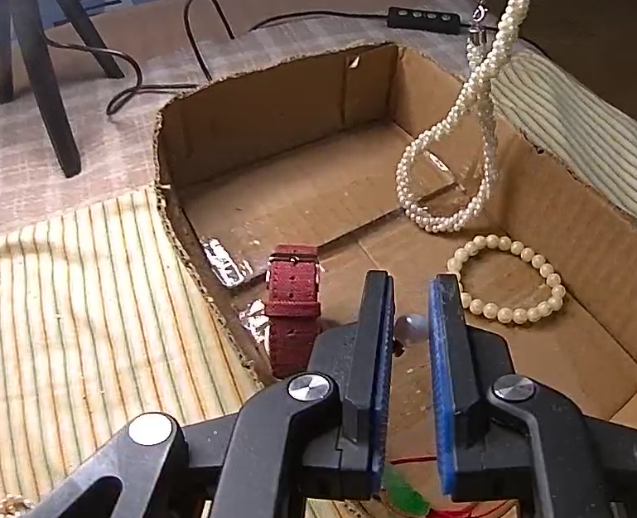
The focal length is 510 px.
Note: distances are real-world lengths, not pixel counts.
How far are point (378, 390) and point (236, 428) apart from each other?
1.03 inches

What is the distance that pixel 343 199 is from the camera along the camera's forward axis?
0.296 metres

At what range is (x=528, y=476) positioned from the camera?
7.0cm

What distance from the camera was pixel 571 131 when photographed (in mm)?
339

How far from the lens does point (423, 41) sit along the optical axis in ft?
1.382

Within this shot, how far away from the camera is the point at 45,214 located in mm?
293

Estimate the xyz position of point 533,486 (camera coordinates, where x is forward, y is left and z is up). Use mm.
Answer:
(64, -29, -34)

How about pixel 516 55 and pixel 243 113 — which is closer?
pixel 243 113

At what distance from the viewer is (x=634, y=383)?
221 millimetres

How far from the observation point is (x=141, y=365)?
0.778 feet

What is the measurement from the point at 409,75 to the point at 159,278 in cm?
19.5

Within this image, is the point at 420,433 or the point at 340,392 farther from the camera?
the point at 420,433

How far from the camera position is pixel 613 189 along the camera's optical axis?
0.306 meters

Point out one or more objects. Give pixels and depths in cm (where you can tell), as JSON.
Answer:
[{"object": "long pearl necklace", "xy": [472, 125]}, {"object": "open cardboard box", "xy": [580, 206], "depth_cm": 23.3}, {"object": "pearl bracelet", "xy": [508, 287]}, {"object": "small pale bead", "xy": [409, 327], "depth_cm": 24.8}, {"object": "tripod", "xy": [23, 33], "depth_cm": 26.7}, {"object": "red watch strap", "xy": [292, 298], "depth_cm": 19.4}]

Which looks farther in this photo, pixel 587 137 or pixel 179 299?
pixel 587 137

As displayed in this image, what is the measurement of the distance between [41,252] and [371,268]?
0.626 feet

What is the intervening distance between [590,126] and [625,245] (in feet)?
0.564

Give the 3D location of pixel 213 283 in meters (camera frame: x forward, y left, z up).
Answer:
(0.234, 0.049, -0.012)
